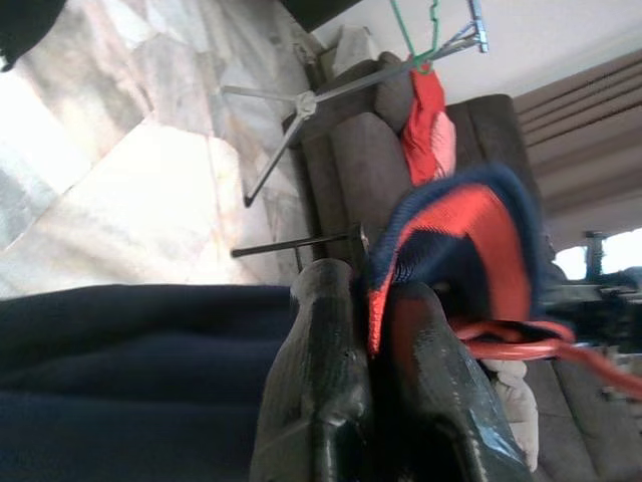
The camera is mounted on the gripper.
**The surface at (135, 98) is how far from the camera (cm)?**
101.2 centimetres

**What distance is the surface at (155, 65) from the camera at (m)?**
1.117 metres

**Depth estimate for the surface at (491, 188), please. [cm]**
9.9 centimetres

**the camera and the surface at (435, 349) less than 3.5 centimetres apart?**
No

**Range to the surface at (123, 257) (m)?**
0.859 metres

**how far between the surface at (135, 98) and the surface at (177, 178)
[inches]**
8.5 inches

